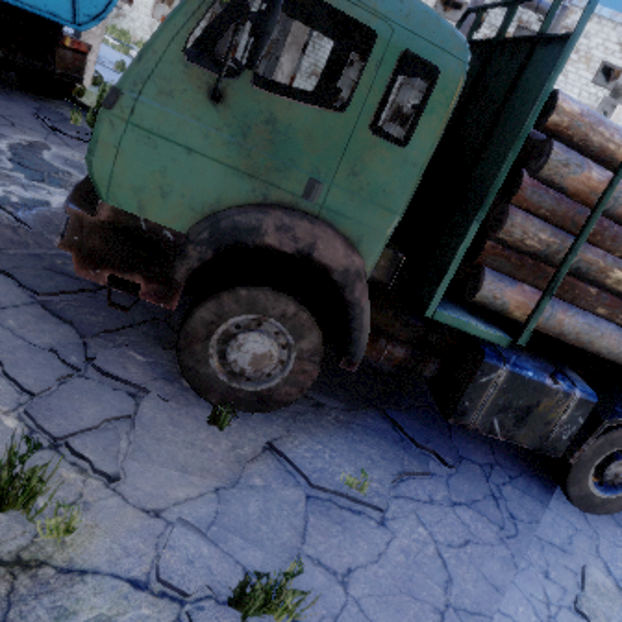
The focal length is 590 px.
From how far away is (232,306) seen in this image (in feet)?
16.9

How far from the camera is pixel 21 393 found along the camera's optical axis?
469 centimetres

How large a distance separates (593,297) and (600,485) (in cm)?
261

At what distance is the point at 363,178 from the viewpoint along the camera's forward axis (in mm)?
4722

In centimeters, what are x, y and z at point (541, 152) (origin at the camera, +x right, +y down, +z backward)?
(192, -130, -473)

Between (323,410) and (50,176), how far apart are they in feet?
19.3

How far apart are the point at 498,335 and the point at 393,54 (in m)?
2.46

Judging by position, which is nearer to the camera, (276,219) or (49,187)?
(276,219)

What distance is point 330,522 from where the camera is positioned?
4.60 metres

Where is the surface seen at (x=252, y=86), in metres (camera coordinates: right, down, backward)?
(-0.38, -1.59, -4.43)

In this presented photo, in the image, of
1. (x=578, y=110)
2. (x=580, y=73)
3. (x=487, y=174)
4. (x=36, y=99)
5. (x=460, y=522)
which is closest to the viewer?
(x=578, y=110)

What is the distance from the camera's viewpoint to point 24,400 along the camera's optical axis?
4.63 metres

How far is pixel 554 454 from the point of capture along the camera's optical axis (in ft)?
18.9

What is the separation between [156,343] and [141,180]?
1.94 meters

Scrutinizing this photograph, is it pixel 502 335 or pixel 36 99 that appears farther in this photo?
pixel 36 99

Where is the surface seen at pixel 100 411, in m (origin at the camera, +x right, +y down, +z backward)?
(-1.56, 0.79, -4.77)

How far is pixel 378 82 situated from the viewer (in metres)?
4.46

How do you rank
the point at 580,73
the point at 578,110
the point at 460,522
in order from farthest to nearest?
the point at 580,73 > the point at 460,522 > the point at 578,110

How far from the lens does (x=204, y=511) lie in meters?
4.23

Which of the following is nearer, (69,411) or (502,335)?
(69,411)

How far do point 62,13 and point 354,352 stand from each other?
1082cm

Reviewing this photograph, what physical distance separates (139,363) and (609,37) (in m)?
28.3

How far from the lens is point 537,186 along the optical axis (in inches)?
190
